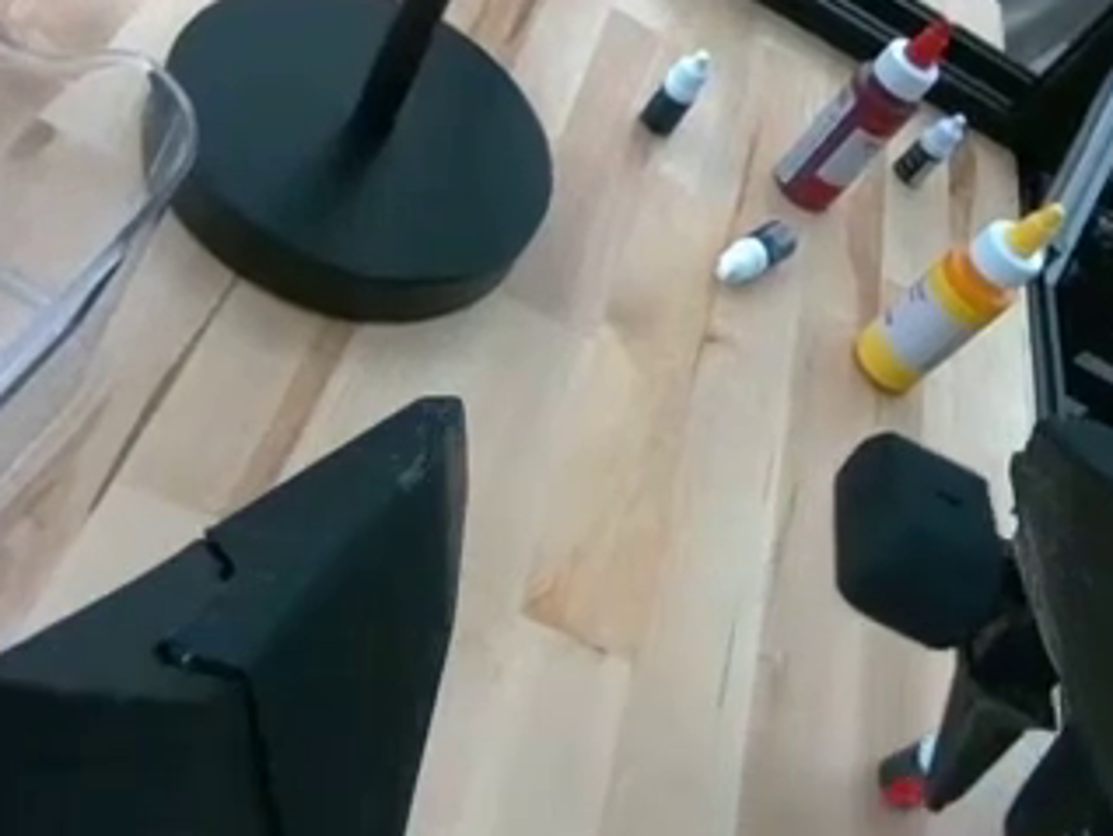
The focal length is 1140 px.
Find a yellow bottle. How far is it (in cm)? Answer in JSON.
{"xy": [957, 299], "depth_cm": 48.3}
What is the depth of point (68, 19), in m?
0.43
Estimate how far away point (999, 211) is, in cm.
66.9
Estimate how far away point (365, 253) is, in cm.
39.5
